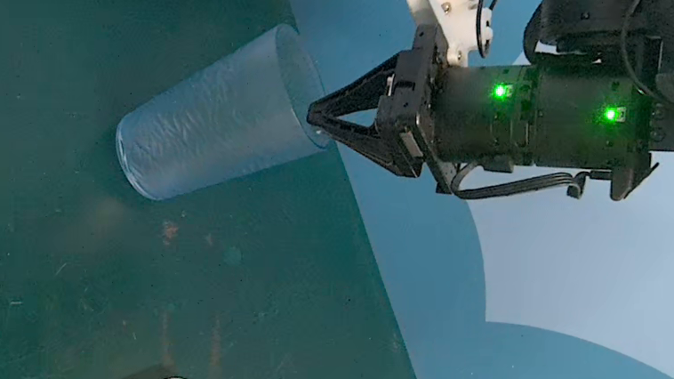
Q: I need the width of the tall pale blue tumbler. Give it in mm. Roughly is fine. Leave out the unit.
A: 73
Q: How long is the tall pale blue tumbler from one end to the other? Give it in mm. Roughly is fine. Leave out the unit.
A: 155
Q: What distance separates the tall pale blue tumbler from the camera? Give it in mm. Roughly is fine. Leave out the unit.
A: 392
